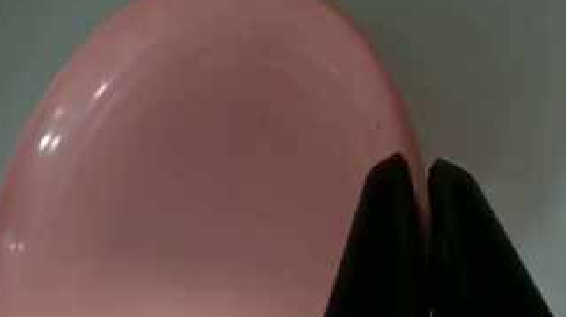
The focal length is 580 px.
Need depth of point (20, 217) from the camera.
Options: 217 mm | 1007 mm | 101 mm | 468 mm
217 mm
Need depth of point (341, 176) from the camera.
Options: 762 mm | 158 mm | 347 mm | 72 mm
158 mm
Need depth of point (64, 168) from the camera.
Options: 215 mm | 98 mm
215 mm
Need depth of point (254, 92) from the camera.
Options: 176 mm | 55 mm | 99 mm
176 mm
Need depth of point (261, 173) from the camera.
Options: 176 mm | 249 mm
176 mm
Need depth of point (175, 90) from the camera.
Options: 73 mm | 119 mm | 195 mm | 319 mm
195 mm
From this vantage point, how far off is point (298, 122)?
Options: 167 mm | 91 mm
167 mm
Give an estimate of the distance between point (254, 92) and point (64, 168).
Options: 13 mm | 80 mm | 43 mm | 23 mm
80 mm
